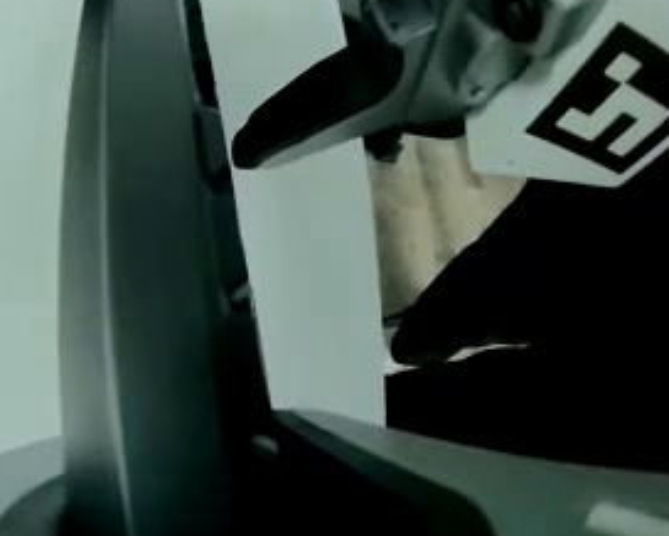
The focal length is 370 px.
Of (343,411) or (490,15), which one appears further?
(343,411)

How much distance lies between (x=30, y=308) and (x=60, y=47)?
0.599ft

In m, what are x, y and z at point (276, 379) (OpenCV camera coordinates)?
(-0.026, 0.055, 0.177)

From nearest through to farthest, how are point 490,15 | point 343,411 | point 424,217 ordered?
point 490,15 → point 343,411 → point 424,217

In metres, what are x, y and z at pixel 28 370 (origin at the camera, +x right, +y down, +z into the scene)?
(-0.135, 0.051, 0.130)

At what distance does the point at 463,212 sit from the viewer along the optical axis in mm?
1413

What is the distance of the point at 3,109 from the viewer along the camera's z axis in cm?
15.3

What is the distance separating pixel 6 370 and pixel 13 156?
120 millimetres

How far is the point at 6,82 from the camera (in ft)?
0.515

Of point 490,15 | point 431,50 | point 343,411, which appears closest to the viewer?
point 490,15

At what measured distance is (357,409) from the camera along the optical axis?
0.620 ft

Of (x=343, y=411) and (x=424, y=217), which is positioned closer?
(x=343, y=411)

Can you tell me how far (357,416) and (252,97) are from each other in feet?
0.663

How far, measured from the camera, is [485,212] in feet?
4.794

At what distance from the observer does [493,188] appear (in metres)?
1.527

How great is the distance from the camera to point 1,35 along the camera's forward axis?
16.2 centimetres

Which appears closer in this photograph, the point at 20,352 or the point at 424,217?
the point at 20,352

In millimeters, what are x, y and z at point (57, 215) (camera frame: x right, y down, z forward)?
(-140, -26, 153)

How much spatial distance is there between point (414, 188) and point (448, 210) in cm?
15.5

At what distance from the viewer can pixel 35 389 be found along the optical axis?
5.08 inches

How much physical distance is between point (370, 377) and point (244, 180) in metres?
0.128

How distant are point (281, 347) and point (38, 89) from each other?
0.710 feet

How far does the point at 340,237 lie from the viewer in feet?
0.709
